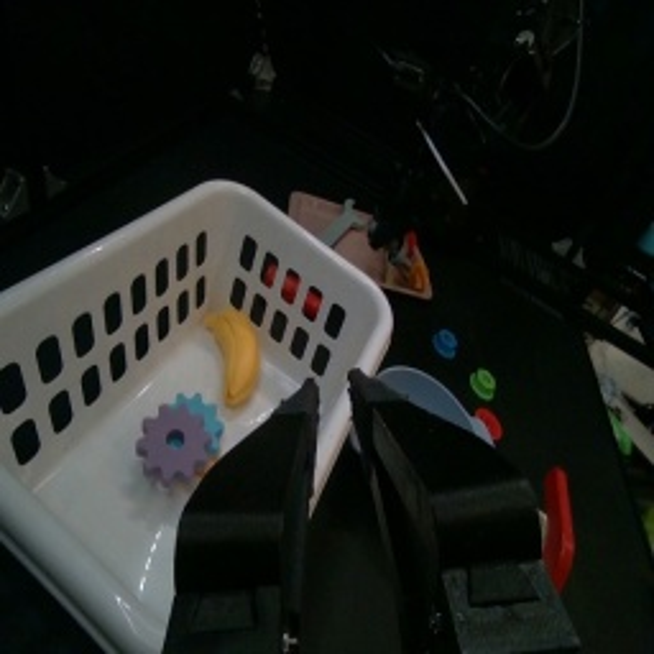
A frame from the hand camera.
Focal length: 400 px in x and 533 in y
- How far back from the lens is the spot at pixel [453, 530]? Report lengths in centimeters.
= 7.0
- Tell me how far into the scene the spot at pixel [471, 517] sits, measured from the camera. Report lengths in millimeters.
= 71
